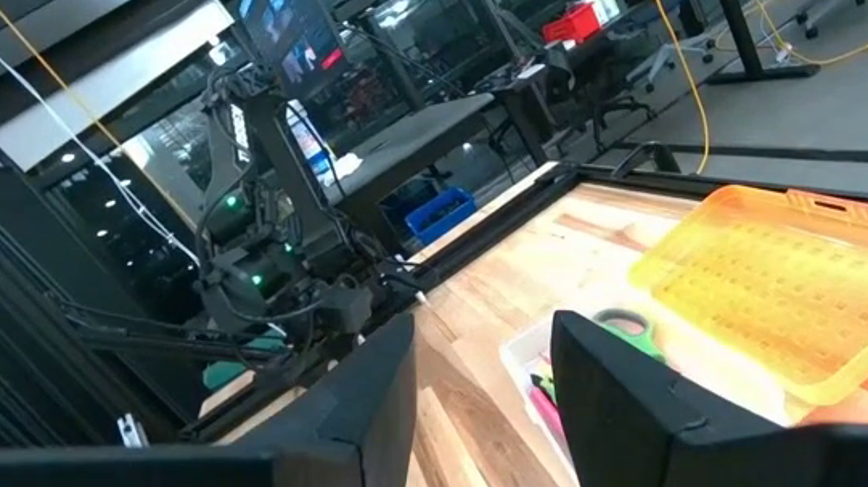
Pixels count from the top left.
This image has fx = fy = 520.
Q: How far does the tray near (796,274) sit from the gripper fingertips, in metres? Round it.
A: About 0.38 metres straight-line.
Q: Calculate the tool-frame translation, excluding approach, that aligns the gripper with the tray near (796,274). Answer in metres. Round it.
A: It's 0.26 metres to the right and 0.10 metres down in the gripper's frame.
